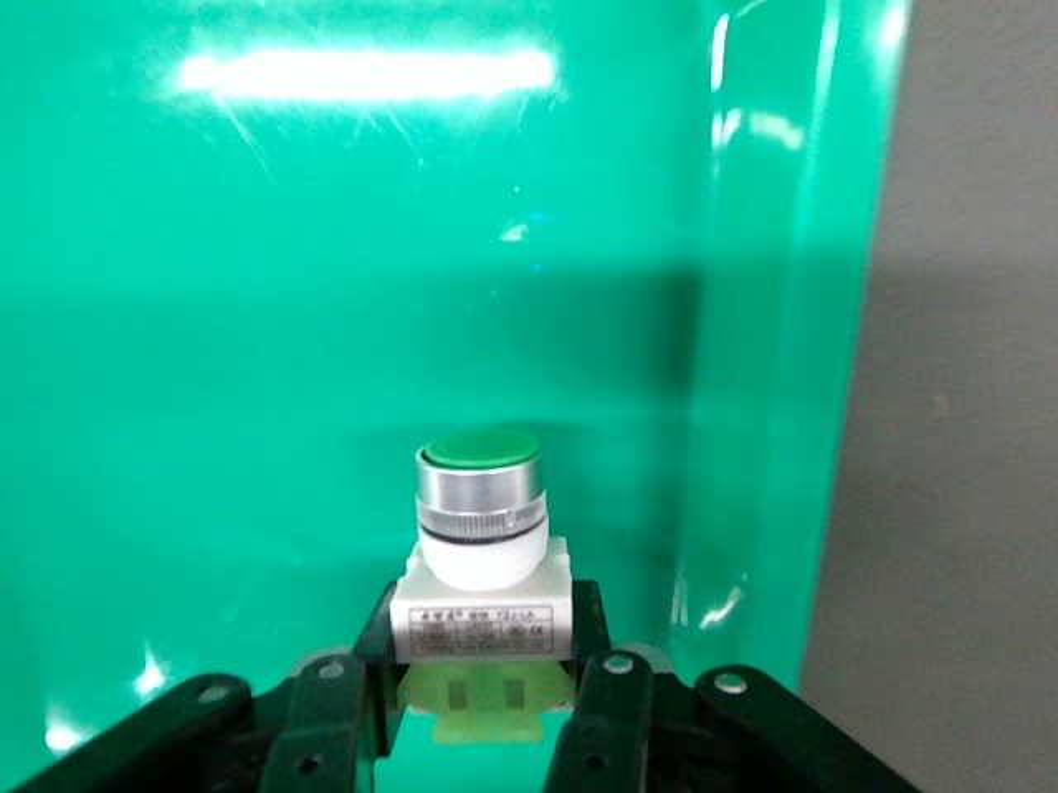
### Where in the image do you see the green-capped button, and how far from the camera (in mm)?
481,527, 131 mm

### Width of the small white label please.
10 mm

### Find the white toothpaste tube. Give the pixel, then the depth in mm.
I can't answer that: there isn't a white toothpaste tube in the photo.

